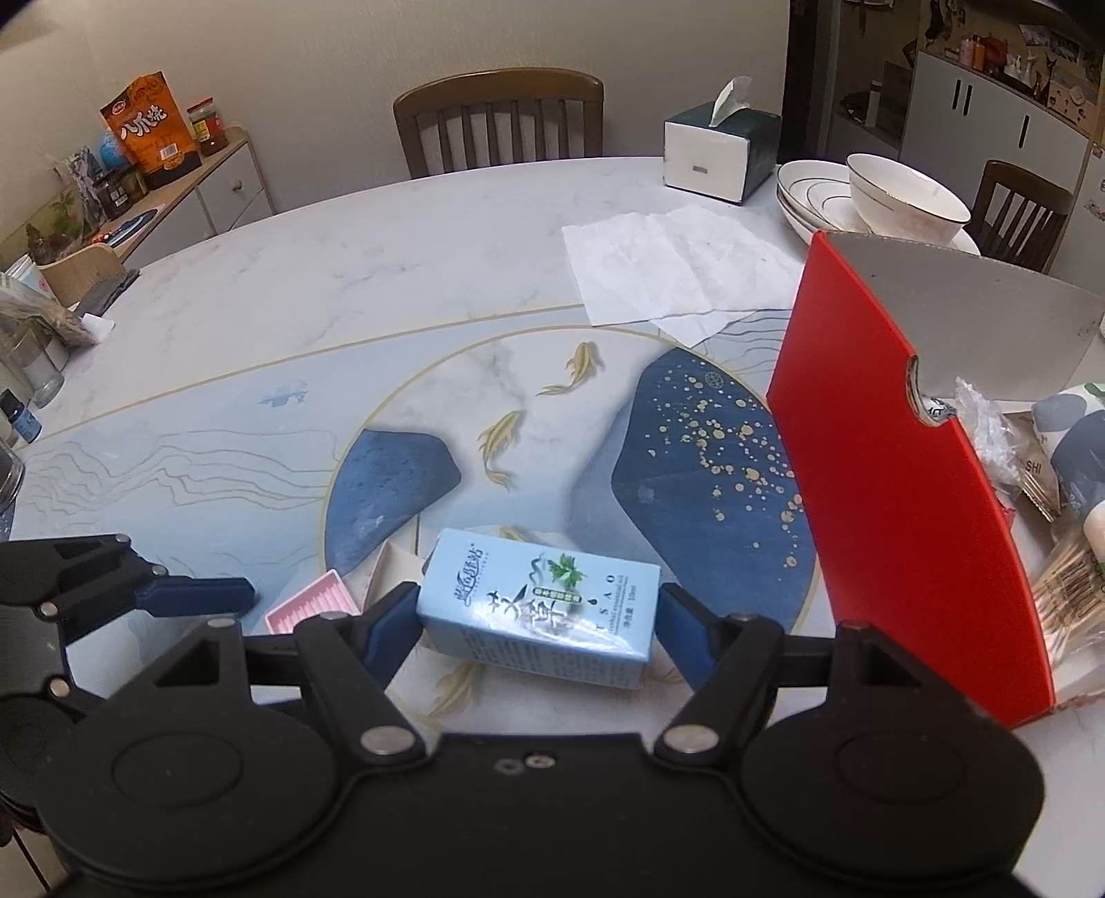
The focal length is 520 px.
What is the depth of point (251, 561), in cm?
23.1
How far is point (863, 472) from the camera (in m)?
0.17
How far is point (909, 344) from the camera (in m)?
0.14
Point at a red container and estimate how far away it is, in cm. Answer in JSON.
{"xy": [898, 484], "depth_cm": 14.6}
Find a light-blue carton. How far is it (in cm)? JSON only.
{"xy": [543, 605], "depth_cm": 12.9}
